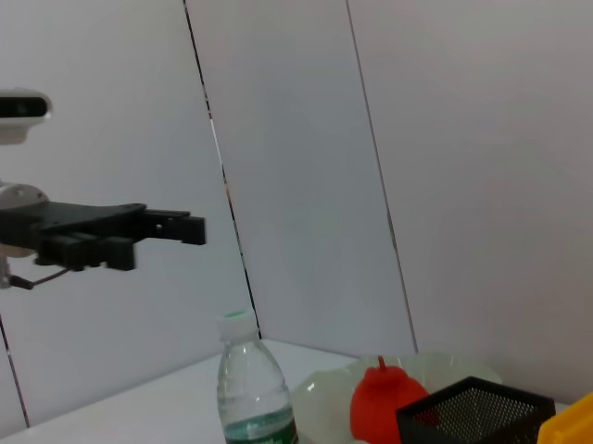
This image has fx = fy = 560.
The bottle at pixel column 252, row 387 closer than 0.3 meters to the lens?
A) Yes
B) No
B
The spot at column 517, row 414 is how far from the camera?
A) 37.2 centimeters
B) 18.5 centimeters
A
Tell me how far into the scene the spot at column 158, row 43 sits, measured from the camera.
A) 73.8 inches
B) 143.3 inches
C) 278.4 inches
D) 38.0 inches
D
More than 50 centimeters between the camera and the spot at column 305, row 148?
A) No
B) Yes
B
